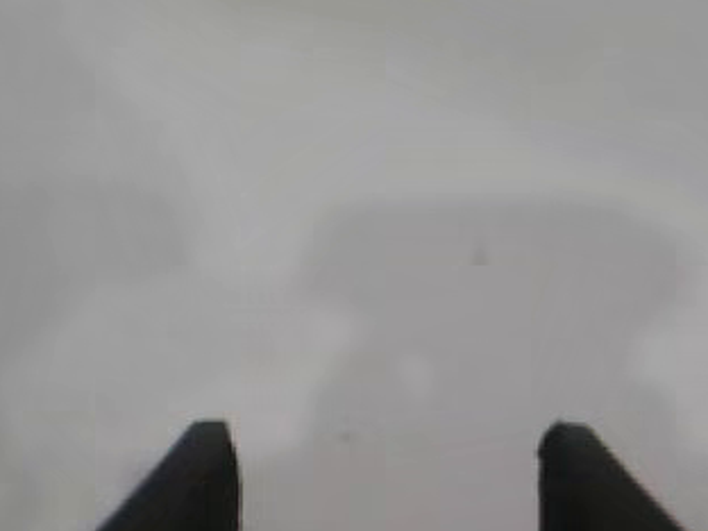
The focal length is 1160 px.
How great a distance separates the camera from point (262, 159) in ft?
0.970

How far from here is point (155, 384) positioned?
291 millimetres

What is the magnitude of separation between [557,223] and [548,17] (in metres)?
0.053

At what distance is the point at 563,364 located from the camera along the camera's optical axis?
11.03 inches

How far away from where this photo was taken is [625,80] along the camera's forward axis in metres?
0.287

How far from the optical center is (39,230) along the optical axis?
0.984 feet

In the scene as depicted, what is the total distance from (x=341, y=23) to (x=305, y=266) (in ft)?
0.209

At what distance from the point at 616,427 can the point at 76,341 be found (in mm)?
134

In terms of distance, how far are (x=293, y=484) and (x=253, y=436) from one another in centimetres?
1.5

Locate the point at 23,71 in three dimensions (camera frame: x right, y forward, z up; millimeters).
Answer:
(-86, 306, 51)

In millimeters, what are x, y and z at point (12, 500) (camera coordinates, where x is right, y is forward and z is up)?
(-82, 290, -57)

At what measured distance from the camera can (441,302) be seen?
0.286 meters

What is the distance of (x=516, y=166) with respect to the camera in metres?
0.288

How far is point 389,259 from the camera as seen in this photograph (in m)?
0.288

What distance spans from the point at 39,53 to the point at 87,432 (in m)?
0.099

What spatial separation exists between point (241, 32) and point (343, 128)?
0.037m

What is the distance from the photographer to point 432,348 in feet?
0.933

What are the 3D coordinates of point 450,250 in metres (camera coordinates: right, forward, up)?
(0.024, 0.287, 0.004)
